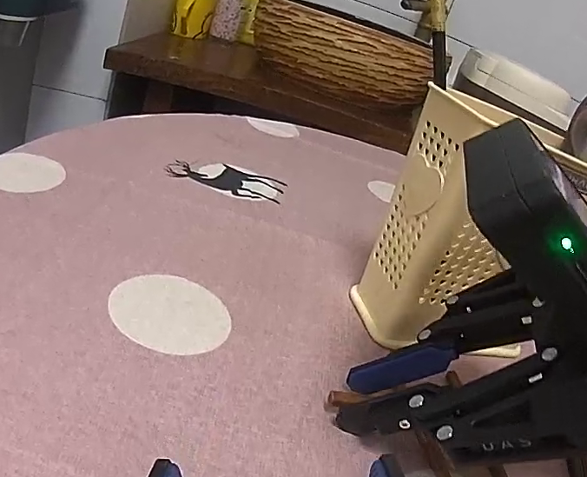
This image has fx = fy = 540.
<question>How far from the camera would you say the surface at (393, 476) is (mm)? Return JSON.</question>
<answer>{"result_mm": 106}</answer>
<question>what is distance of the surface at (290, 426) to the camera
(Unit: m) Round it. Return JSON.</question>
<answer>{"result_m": 0.25}</answer>
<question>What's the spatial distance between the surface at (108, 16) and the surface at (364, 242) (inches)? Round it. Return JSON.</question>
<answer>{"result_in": 28}</answer>
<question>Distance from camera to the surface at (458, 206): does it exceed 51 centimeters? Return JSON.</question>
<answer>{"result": false}</answer>
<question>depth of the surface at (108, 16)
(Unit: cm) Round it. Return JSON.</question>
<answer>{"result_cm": 88}</answer>
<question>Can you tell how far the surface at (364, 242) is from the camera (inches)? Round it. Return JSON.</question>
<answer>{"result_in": 18}</answer>
